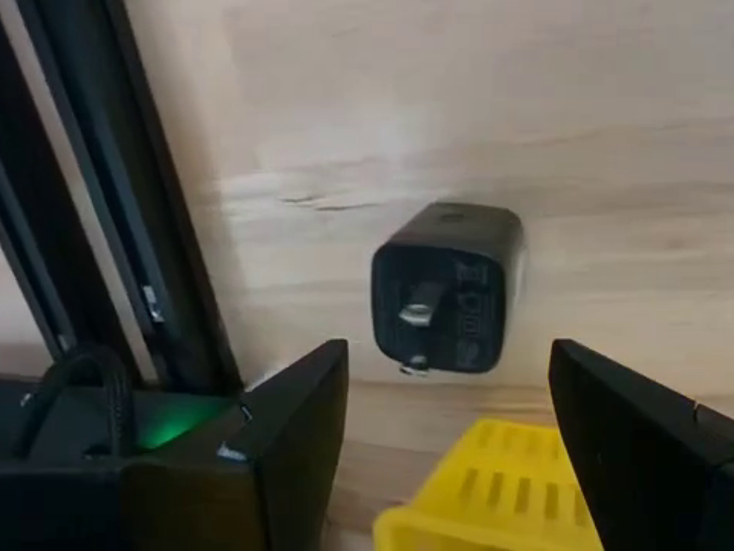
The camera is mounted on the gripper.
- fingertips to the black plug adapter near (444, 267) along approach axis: 1.1 centimeters.
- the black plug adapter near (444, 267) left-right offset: 0.3 centimeters left.
